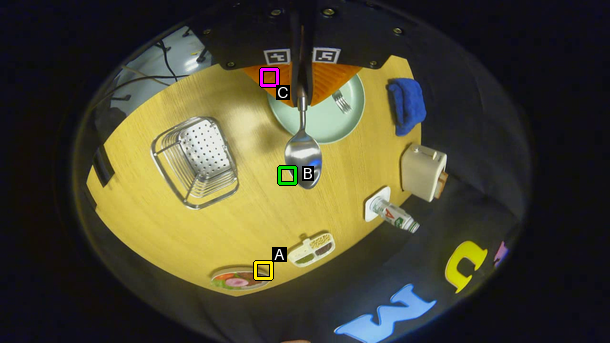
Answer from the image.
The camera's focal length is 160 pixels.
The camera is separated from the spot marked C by 9.0 centimeters.
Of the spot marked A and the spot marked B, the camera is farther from the spot marked A.
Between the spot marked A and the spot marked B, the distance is 41.8 centimeters.
